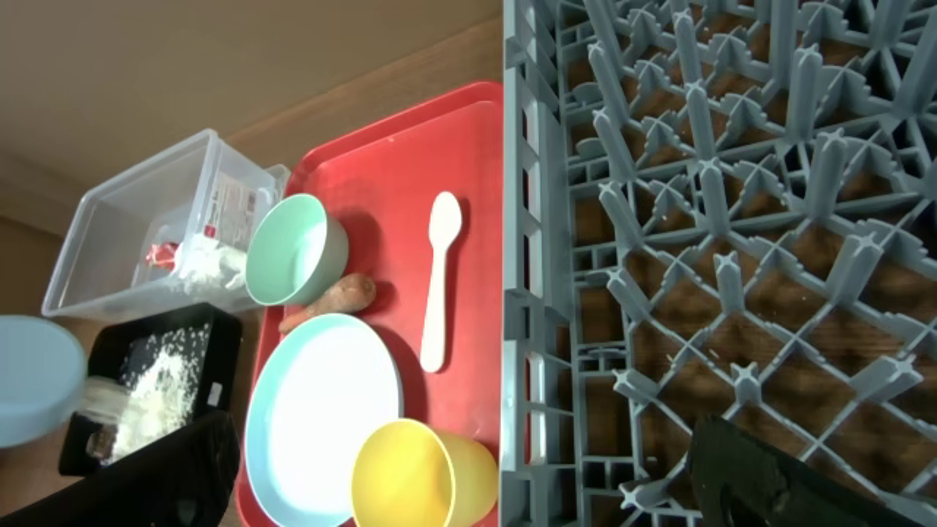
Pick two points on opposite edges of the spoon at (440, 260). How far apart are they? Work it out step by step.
True size ≈ 15.9 cm
Endpoints: (426, 370), (449, 193)
Apparent size = √((449 - 426)² + (370 - 193)²) = 178 px
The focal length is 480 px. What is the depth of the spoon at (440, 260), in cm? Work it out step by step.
Distance = focal length × true size / apparent size = 480 × 15.9 / 178 = 42.9 cm
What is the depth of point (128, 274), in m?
0.70
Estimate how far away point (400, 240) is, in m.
0.46
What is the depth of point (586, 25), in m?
0.41
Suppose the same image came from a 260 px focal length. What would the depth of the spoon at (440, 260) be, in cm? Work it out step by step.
Distance = focal length × true size / apparent size = 260 × 15.9 / 178 = 23.2 cm
